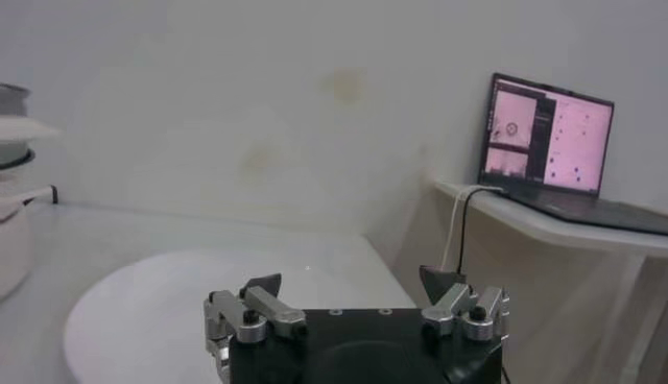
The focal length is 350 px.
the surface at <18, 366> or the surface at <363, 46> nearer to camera the surface at <18, 366>
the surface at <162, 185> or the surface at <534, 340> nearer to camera the surface at <162, 185>
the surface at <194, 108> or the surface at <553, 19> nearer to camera the surface at <194, 108>
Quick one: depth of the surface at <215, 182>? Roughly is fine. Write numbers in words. sixty-nine centimetres
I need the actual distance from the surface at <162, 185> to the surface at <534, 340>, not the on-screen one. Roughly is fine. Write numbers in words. one hundred three centimetres
